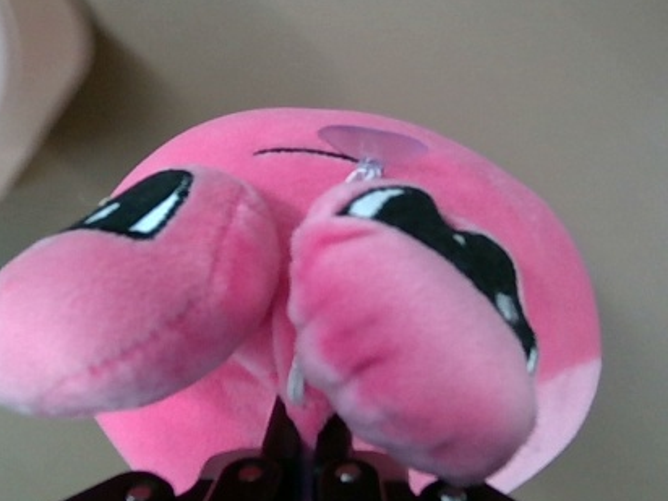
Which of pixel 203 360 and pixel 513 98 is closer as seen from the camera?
pixel 203 360

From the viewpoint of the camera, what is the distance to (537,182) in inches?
16.57

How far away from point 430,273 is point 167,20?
370 millimetres

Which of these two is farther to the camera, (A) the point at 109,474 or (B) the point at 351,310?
(A) the point at 109,474

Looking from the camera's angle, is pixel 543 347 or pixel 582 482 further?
pixel 582 482

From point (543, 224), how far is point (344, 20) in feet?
0.785

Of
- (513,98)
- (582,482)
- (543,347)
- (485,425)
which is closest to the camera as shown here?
(485,425)

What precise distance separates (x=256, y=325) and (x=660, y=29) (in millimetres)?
367

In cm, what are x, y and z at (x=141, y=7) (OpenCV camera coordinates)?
(-13.0, -16.4, 41.5)

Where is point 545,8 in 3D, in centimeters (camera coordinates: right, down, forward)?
(13.4, -15.3, 38.0)

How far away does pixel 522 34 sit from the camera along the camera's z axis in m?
0.388

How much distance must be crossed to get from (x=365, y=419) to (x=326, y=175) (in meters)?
0.072

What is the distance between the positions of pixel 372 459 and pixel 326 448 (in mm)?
10

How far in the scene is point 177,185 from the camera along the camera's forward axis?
0.423ft

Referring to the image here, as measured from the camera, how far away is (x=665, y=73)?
384 millimetres

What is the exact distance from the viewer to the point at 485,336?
0.334 feet

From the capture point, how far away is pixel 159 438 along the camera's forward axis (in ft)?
0.541

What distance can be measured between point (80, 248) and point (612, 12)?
0.376 metres

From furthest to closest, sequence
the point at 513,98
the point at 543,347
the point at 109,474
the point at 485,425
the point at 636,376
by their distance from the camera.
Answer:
the point at 109,474
the point at 636,376
the point at 513,98
the point at 543,347
the point at 485,425

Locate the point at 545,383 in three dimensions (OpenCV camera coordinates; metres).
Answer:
(0.061, 0.038, 0.183)

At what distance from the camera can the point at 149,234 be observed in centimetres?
11.5

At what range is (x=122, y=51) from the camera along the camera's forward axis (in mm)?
428

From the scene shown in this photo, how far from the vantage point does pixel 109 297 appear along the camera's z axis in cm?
10.4
